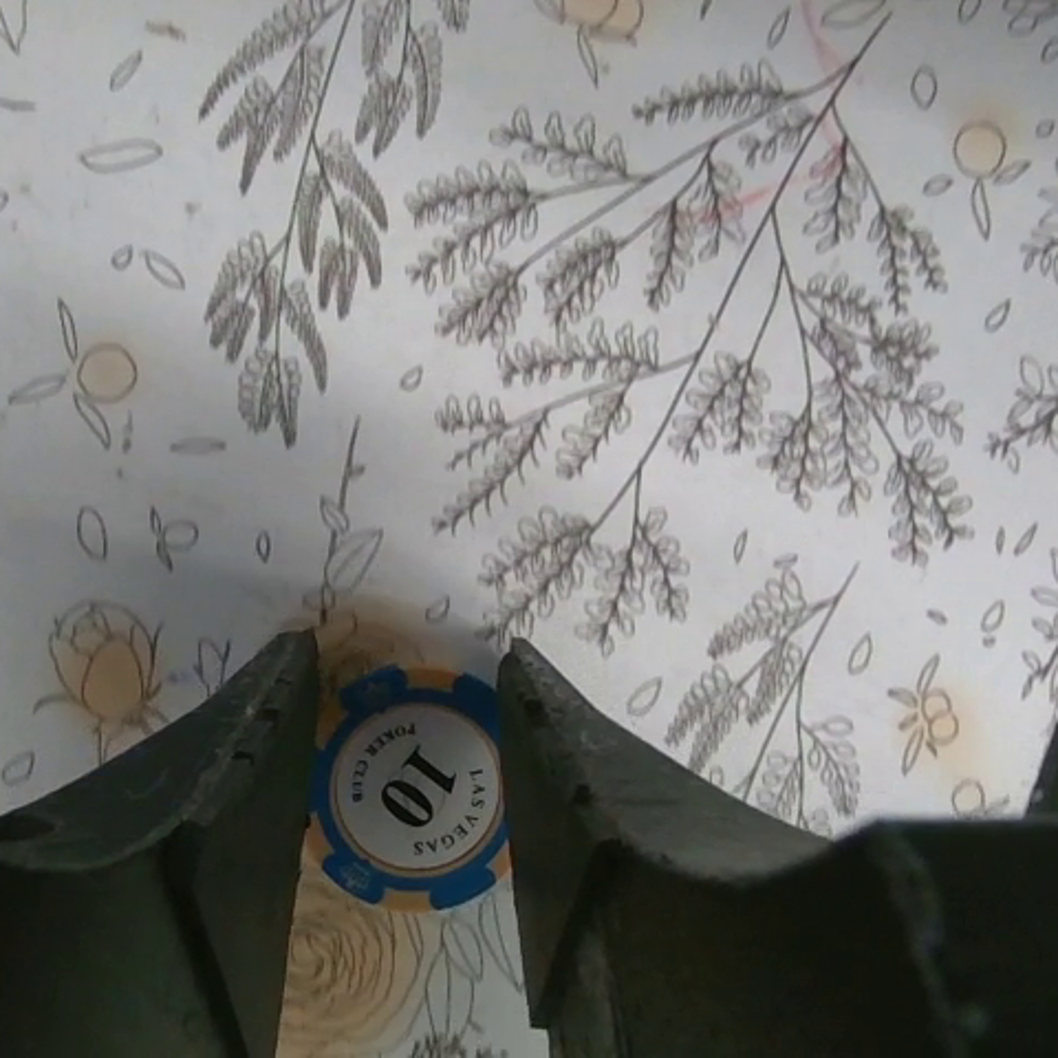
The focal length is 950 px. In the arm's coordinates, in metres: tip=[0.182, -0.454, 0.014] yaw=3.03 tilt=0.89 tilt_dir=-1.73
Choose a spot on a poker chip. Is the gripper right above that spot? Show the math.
Poker chip: pixel (408, 838)
Spot straight below the gripper: (403, 658)
Offset right in the picture: about 0.001 m
Offset up in the picture: about -0.027 m
Picture right, in the arm's axes = (cos(yaw), sin(yaw)) = (cos(3.03), sin(3.03)) = (-0.994, 0.111)
Picture up, in the arm's axes = (-sin(yaw), cos(yaw)) = (-0.111, -0.994)
Move = offset right * picture right + offset up * picture up = 0.001 * (-0.994, 0.111) + (-0.027) * (-0.111, -0.994) = (0.002, 0.027) m
New position = tip + move = (0.182, -0.454) + (0.002, 0.027) = (0.184, -0.427) m
Length of the move = sqrt(0.002^2 + 0.027^2) = 0.027 m
Lined up (within 0.02 m)? 0.027 >= 0.02, so no
